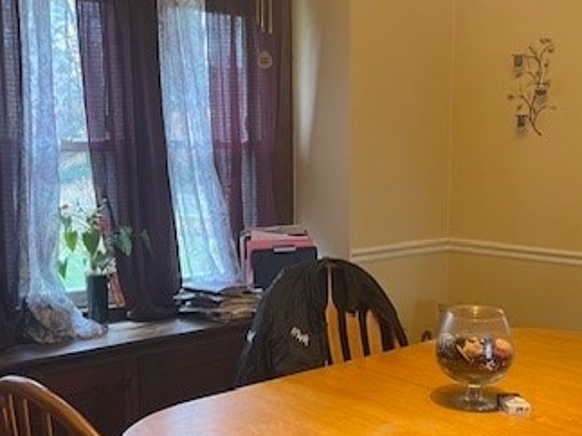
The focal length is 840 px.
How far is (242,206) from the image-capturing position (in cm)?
385

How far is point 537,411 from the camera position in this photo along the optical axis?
180cm

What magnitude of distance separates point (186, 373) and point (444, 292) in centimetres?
156

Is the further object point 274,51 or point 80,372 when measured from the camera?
point 274,51

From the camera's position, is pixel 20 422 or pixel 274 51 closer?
pixel 20 422

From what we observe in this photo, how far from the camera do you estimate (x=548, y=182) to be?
3.76m

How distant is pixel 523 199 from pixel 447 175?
44 centimetres

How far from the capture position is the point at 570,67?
365 cm

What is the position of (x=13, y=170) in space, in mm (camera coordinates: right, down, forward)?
(-996, -170, 3131)

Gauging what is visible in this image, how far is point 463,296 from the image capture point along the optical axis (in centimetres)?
419

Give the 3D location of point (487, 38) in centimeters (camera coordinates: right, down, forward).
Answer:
(93, -85, 396)

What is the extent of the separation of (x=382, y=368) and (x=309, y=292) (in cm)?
44

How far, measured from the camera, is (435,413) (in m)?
1.79

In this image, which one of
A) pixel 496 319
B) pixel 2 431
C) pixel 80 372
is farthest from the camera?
pixel 80 372

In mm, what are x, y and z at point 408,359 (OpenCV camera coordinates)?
(316, 381, 2244)

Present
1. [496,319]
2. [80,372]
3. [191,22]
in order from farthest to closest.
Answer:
[191,22] > [80,372] > [496,319]

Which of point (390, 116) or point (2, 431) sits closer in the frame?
point (2, 431)

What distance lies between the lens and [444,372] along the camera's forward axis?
78.7 inches

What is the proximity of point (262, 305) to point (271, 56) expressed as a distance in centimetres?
166

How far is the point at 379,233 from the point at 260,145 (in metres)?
0.68

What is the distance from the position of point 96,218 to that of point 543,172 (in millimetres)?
1963

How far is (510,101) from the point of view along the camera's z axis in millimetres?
3893

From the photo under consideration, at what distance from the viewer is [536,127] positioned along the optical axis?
12.4 ft
